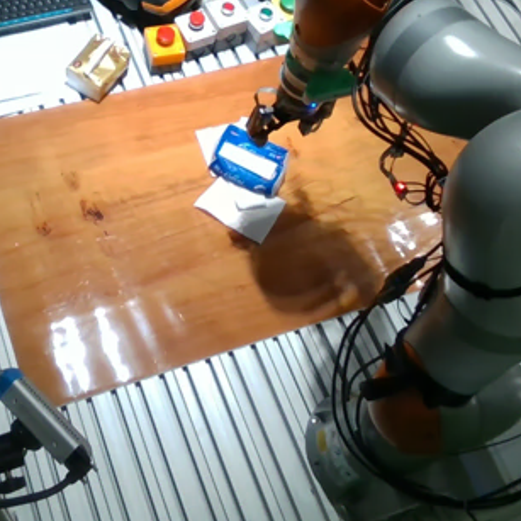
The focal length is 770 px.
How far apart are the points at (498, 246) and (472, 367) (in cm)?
20.7
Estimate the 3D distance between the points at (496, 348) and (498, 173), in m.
0.243
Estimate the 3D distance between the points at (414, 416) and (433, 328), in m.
0.115
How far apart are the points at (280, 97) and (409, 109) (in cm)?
37.6
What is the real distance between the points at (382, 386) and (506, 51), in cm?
42.3
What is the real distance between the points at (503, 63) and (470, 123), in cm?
6.9
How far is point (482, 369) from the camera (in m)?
0.874
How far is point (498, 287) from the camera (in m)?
0.782
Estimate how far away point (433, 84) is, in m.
0.827
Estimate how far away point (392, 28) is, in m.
0.873
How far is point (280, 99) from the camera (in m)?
1.219
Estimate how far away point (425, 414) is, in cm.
92.7
